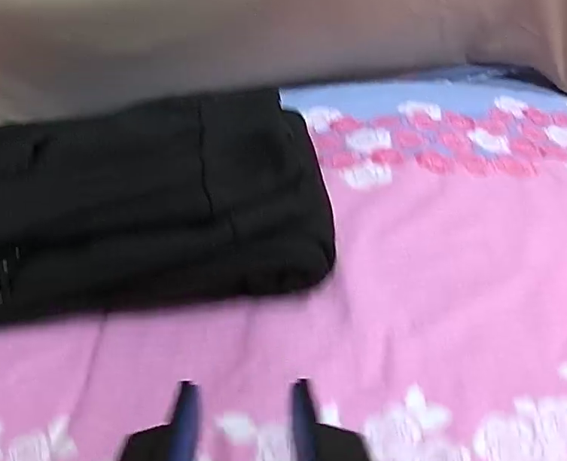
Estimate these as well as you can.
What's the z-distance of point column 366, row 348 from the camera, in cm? Roughly 19.6 centimetres
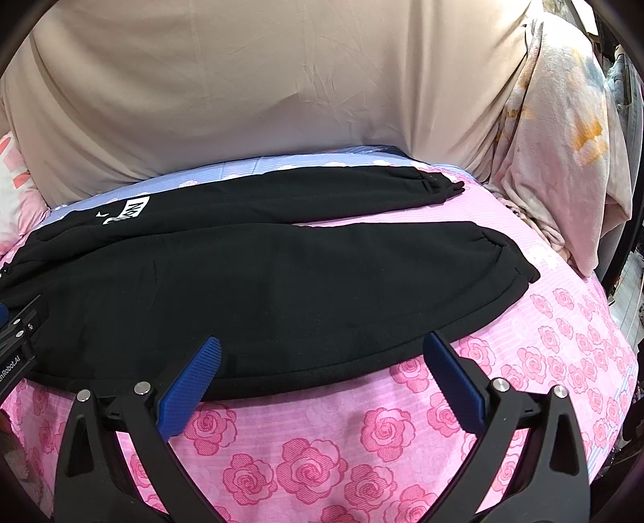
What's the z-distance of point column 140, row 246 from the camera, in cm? Roughly 21.4 centimetres
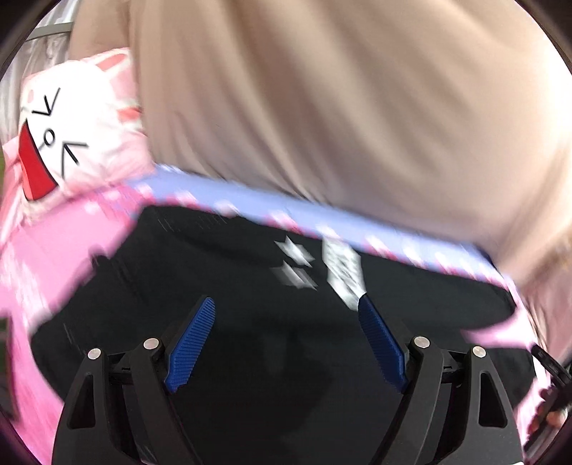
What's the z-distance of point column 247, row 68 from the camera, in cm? Roughly 32.8 centimetres
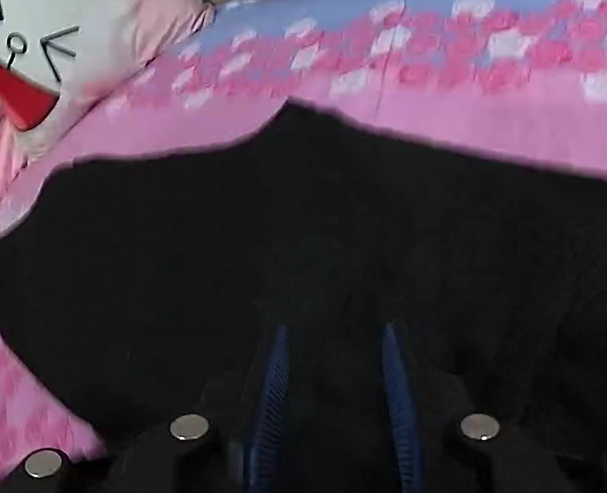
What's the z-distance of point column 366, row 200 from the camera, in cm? Roughly 24.2 centimetres
